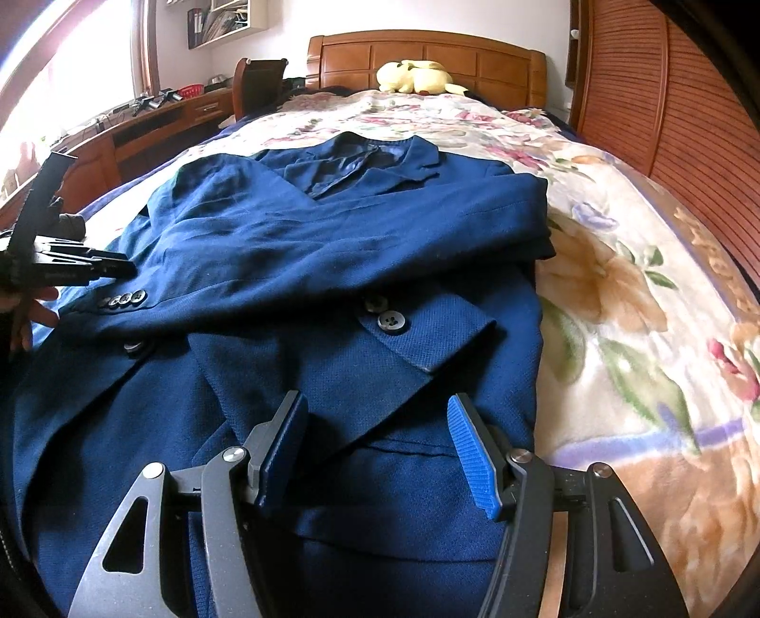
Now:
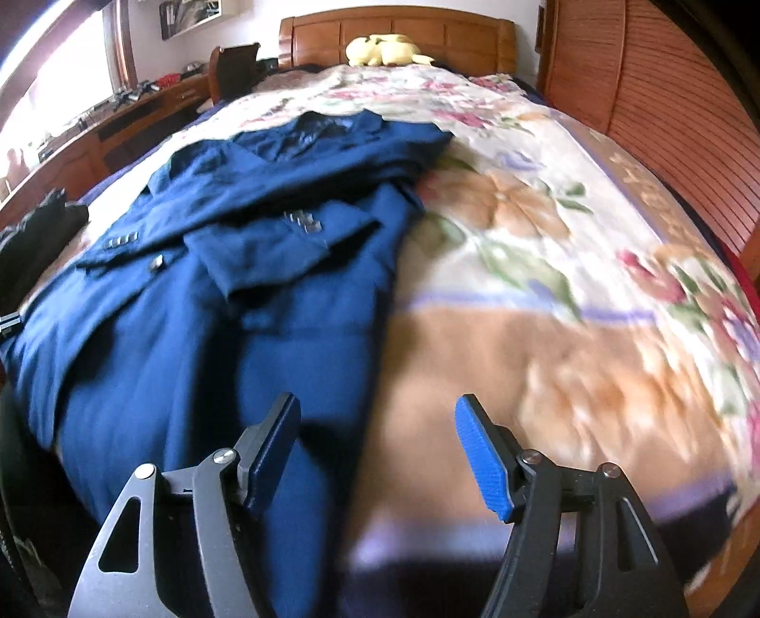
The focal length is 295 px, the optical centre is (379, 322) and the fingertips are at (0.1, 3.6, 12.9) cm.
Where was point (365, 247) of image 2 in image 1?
[488, 375]
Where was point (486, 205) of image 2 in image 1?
[588, 283]
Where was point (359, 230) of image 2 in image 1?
[472, 340]
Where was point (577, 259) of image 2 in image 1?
[680, 358]
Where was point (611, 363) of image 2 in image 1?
[717, 496]
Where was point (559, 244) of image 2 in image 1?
[663, 338]
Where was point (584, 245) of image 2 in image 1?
[681, 336]
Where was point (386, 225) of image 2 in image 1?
[512, 335]
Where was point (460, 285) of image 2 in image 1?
[602, 426]
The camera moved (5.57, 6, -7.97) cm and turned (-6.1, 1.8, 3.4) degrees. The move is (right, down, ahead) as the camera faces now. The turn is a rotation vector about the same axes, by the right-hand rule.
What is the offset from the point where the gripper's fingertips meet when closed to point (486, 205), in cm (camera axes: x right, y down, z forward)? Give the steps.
Same point in image 1: (588, 283)
Lens distortion: too large to triangulate
Estimated depth ≈ 28.0 cm
Right of the camera ≈ 11.4 cm
Down from the camera ≈ -12.5 cm
Offset = (right, down, depth) − fingertips = (11.4, -12.5, 28.0) − (0.1, 3.6, 12.9) = (11.3, -16.1, 15.1) cm
Would closing now pinch that exact spot? no
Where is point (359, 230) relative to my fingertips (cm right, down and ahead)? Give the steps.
Same point in image 1: (472, 340)
Lens distortion: small
With the camera's turn undone = (472, 340) rotated by (6.1, -1.8, -3.4) degrees = (462, 303)
Shift in x = 462 − 359 = 103 px
Pixels from centre = 462 − 379 = 83 px
Depth = (focal length × move right − pixels from centre × move ahead) ÷ shift = (295 × 5.57 − 83 × (-7.97)) ÷ 103 = (1643.15 − (-661.51)) ÷ 103 = 2304.66 ÷ 103 = 22.4 cm
Right of the camera ≈ -1.6 cm
Down from the camera ≈ -7.3 cm
Offset = (right, down, depth) − fingertips = (-1.6, -7.3, 22.4) − (0.1, 3.6, 12.9) = (-1.7, -10.9, 9.5) cm
Would closing now pinch that exact spot? no
